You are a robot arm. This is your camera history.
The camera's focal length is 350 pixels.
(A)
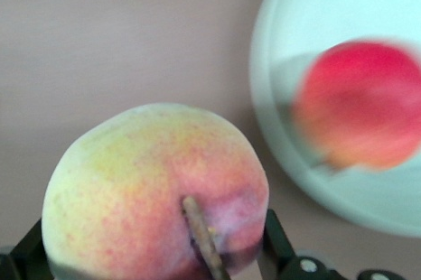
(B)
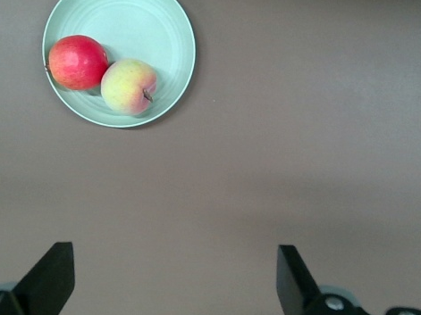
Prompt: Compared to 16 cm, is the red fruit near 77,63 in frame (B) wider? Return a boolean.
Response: False

